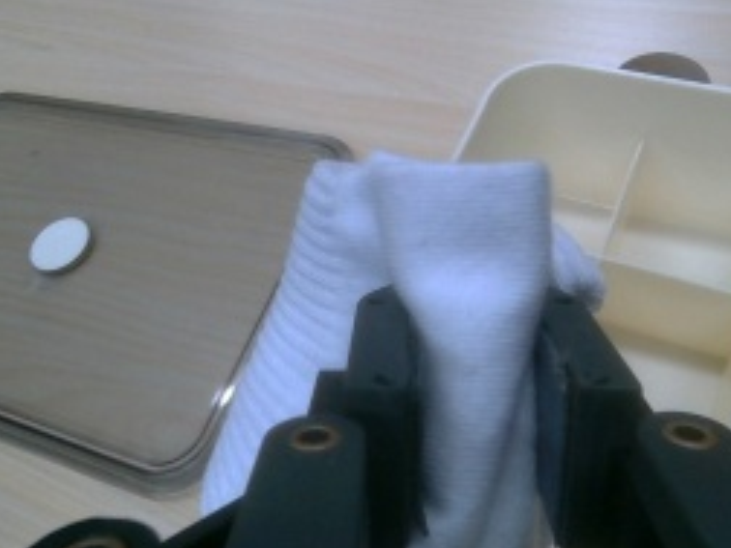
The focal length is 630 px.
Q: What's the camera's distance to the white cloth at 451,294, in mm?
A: ~85mm
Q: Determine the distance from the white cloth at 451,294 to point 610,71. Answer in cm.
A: ~19.0cm
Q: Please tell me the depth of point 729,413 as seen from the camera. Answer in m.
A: ~0.200m
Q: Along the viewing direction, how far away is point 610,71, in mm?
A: ~237mm
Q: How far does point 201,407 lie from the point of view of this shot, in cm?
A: ~29.0cm
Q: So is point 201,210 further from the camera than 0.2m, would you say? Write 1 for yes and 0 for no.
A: 1
